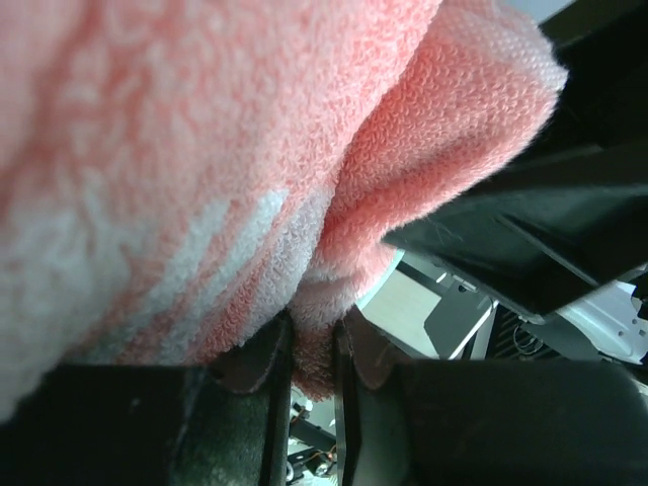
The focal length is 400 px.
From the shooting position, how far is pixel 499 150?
8.8 cm

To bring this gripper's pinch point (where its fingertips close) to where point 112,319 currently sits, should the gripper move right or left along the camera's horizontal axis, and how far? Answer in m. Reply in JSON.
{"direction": "left", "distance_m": 0.031}

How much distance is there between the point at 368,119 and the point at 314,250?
35 millimetres

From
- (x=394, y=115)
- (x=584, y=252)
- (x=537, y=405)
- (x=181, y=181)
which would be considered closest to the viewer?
(x=537, y=405)

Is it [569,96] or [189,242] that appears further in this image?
[569,96]

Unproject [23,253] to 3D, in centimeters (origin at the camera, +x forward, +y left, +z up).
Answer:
(4.5, 3.4, -0.1)

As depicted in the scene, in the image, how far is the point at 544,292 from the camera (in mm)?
124

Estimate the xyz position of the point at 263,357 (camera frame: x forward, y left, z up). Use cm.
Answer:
(7.9, 1.2, -2.2)

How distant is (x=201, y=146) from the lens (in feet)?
0.20

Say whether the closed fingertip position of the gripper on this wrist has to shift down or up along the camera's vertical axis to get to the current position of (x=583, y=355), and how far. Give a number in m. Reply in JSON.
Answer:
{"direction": "down", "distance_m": 0.161}

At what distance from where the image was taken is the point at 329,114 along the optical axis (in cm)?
8.0

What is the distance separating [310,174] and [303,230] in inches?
0.57

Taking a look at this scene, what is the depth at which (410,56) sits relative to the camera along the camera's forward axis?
8.0cm

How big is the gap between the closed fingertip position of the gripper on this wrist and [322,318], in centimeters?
3.7

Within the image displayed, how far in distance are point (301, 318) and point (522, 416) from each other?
85mm

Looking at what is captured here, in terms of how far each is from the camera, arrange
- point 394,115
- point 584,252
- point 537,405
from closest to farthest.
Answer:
point 537,405
point 394,115
point 584,252

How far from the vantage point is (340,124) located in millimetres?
83

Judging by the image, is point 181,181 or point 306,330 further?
point 306,330

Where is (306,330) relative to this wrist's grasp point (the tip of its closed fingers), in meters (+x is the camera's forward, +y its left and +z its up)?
(-0.035, 0.002, -0.006)

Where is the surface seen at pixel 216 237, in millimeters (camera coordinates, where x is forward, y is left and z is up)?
(74, 20, 1)

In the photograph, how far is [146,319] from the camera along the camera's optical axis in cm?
7.0

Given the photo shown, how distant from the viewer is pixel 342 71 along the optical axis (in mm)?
75

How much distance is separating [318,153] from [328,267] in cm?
3.5

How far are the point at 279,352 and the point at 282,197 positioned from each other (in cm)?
3.4

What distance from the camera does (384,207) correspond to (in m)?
0.10

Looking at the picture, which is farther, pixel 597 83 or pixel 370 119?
pixel 597 83

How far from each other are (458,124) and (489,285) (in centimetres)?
5.9
